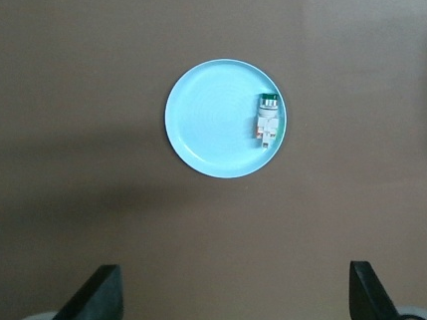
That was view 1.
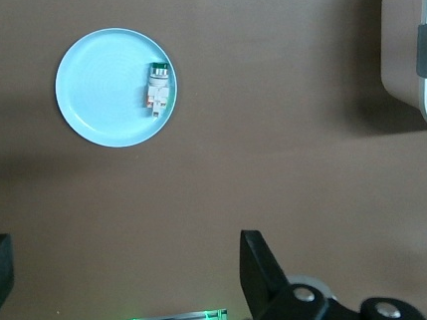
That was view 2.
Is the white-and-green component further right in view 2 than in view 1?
No.
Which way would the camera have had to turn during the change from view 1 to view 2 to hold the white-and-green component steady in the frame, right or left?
Left.
